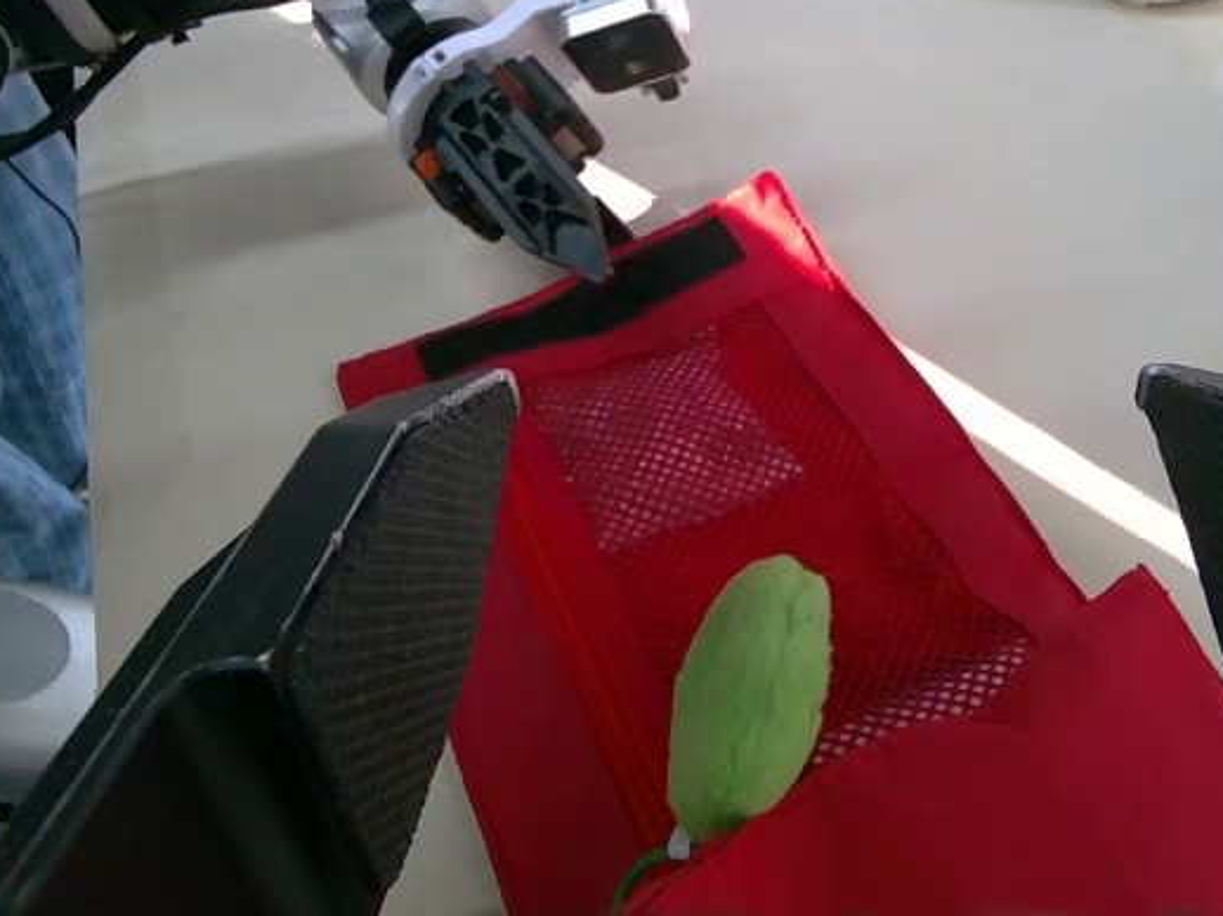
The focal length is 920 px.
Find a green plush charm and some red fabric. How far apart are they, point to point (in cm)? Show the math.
Green plush charm: pixel (751, 685), depth ~ 18.7 cm
Red fabric: pixel (959, 633), depth ~ 25.0 cm
Difference across the image ~ 5.9 cm
Depth difference = 25.0 - 18.7 = 6.3 cm
Total distance = sqrt(difference across the image**2 + depth difference**2) = sqrt(5.9**2 + 6.3**2) = 8.6 cm
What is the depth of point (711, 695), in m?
0.191
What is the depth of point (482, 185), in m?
0.313
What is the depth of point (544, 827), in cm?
21.8
